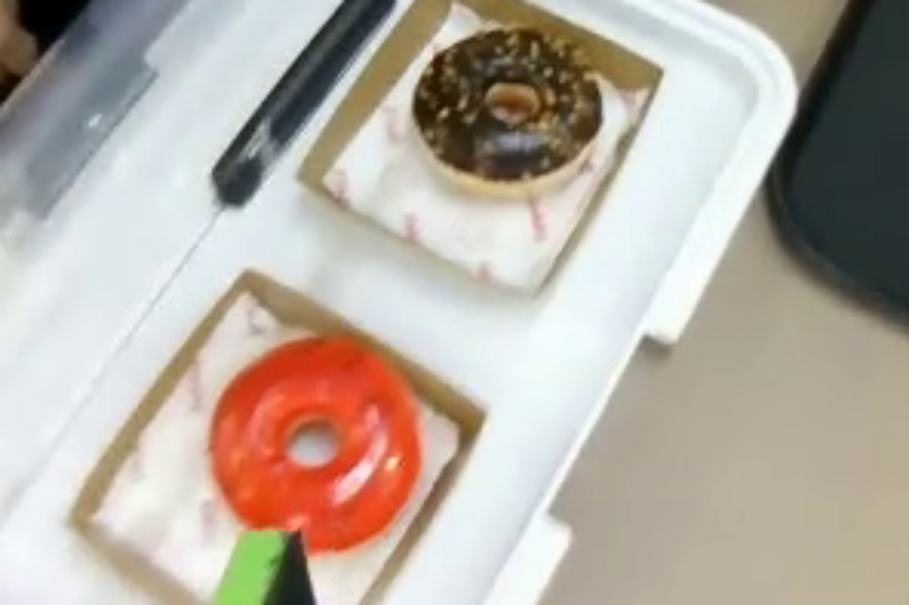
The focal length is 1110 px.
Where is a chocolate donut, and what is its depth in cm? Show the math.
Position in the image: (508, 102)
Opposite edges: (413, 112), (600, 112)
Apparent span = 600 − 413 = 187 px
Real span ≈ 9.1 cm
Distance = focal length × real span / apparent span = 1110 × 9.1 / 187 = 54.0 cm
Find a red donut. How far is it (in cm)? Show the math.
Position in the image: (330, 385)
Opposite edges: (314, 339), (314, 551)
Apparent span = 551 − 339 = 212 px
Real span ≈ 9.1 cm
Distance = focal length × real span / apparent span = 1110 × 9.1 / 212 = 47.6 cm
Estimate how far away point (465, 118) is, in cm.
53.4
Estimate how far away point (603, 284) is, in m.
0.528
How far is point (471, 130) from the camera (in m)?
0.531
